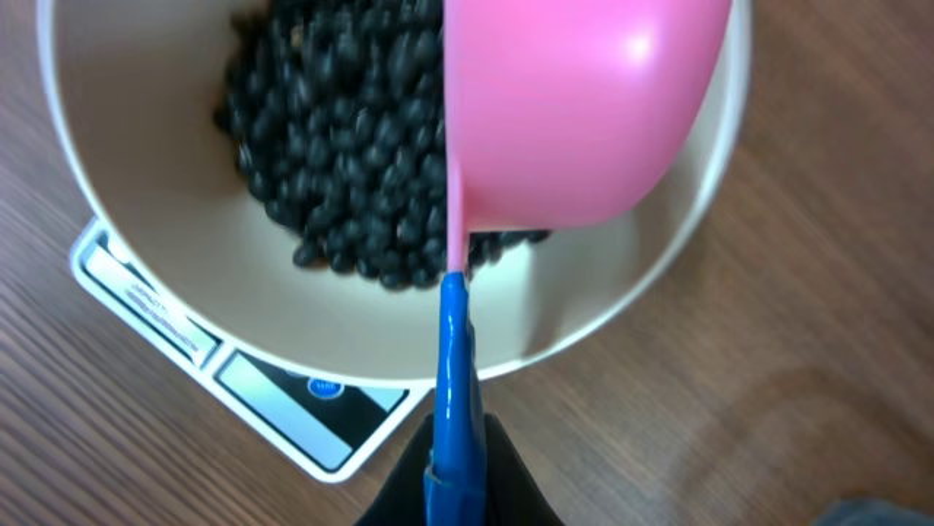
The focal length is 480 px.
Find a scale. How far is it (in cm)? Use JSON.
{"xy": [323, 418], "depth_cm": 20.3}
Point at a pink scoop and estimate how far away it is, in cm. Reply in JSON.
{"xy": [578, 75], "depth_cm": 7.7}
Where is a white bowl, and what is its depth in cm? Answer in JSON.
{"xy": [134, 53], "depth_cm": 13.0}
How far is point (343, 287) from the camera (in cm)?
16.4
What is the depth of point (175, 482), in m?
0.222
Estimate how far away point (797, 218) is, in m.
0.224
